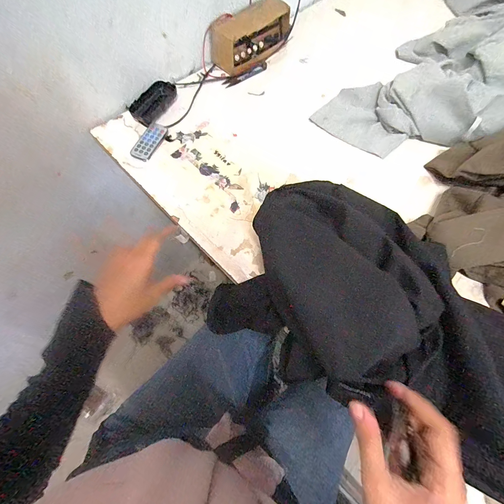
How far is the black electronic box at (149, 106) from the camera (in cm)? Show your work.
Edge pixels: (136, 121), (174, 84)
True size across the view ≈ 11.0 cm
Apparent size = √((174 - 136)² + (121 - 84)²) = 53 px
Focal length ≈ 270 px
Depth = focal length × true size / apparent size = 270 × 11.0 / 53 = 56.0 cm
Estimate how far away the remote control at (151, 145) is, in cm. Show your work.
Edge pixels: (161, 125), (136, 159)
True size across the view ≈ 8.2 cm
Apparent size = √((161 - 136)² + (159 - 125)²) = 42 px
Depth = focal length × true size / apparent size = 270 × 8.2 / 42 = 52.7 cm
